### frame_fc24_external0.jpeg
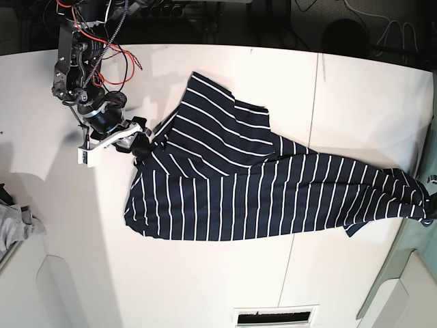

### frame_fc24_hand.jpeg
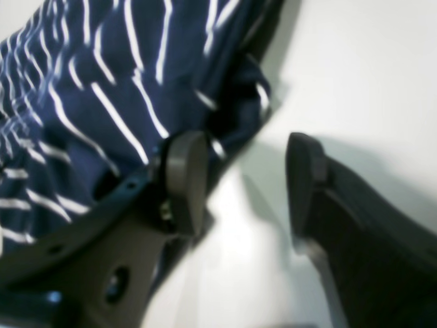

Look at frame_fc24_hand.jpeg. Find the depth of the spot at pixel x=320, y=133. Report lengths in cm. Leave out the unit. 11.0
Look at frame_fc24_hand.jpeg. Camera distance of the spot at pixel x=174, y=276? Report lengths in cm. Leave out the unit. 14.8
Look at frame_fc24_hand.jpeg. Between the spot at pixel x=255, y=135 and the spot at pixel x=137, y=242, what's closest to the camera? spot at pixel x=137, y=242
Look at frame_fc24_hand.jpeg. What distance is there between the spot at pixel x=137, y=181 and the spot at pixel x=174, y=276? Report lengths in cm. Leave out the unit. 8.6
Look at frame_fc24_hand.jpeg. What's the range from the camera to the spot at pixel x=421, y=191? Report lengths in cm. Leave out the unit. 8.6
